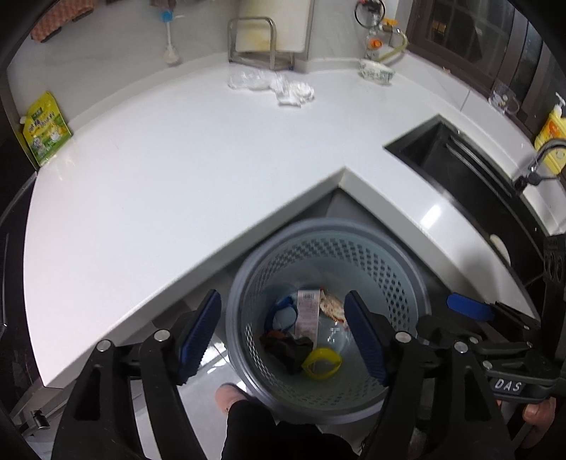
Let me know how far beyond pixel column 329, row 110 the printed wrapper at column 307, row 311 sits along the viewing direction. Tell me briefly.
114 mm more distance.
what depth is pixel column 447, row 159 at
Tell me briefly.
Maybe 478 mm.
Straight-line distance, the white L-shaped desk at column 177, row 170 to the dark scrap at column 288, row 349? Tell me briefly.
Estimated: 322 mm.
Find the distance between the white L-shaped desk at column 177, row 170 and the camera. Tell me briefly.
About 236 mm from the camera.
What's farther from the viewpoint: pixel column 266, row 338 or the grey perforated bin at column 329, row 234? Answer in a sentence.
My answer is pixel column 266, row 338.
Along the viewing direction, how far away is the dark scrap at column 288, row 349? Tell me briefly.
Looks like 334 mm.
